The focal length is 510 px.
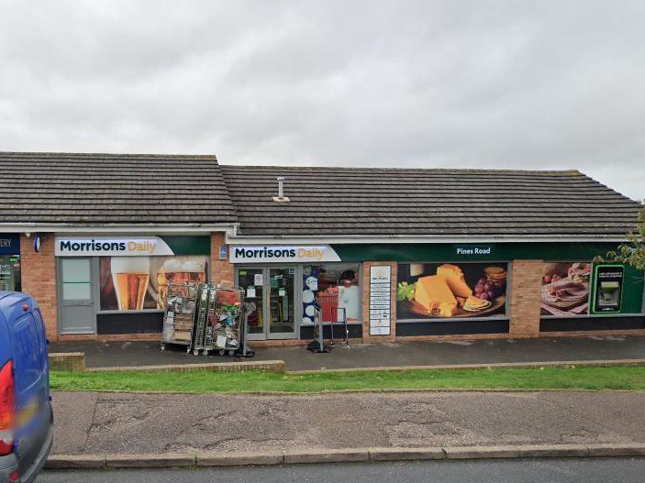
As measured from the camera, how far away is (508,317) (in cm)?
1409

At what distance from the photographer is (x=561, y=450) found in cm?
628

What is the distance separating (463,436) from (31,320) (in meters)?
5.16

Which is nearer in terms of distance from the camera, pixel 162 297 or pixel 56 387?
pixel 56 387

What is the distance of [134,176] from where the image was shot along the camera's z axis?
14364mm

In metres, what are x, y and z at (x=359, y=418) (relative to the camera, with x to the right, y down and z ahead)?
(0.50, 2.42, 6.96)

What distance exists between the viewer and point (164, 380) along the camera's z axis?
334 inches

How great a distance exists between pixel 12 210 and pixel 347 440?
1023cm

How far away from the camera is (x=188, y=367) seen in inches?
373

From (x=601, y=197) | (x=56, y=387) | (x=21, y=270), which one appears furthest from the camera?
(x=601, y=197)

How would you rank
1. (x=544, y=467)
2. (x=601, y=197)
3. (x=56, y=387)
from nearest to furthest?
(x=544, y=467) → (x=56, y=387) → (x=601, y=197)

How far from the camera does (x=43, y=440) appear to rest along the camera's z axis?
15.3ft

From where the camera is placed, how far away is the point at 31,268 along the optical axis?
1195cm

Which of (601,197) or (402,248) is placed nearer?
(402,248)

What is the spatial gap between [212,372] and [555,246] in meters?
10.1

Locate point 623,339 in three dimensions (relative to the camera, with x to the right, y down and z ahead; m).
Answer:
(8.23, 2.69, 14.19)

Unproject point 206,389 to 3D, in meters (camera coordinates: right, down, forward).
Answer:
(-1.83, 2.34, 7.99)

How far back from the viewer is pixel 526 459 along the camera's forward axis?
6176mm

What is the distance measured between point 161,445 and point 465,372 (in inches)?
253

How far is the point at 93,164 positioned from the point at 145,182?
6.96 feet

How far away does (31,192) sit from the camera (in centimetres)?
1291

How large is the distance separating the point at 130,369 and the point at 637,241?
34.0ft

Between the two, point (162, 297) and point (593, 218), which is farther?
point (593, 218)
